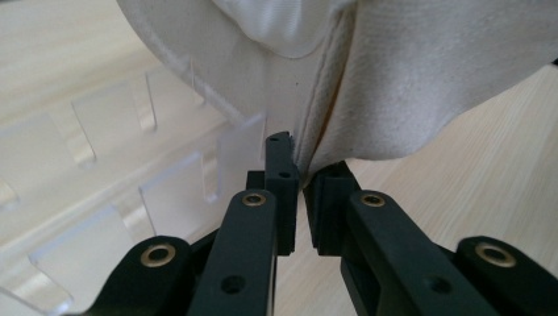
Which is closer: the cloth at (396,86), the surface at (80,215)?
the cloth at (396,86)
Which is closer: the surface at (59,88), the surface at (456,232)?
the surface at (456,232)
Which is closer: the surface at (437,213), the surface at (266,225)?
the surface at (266,225)
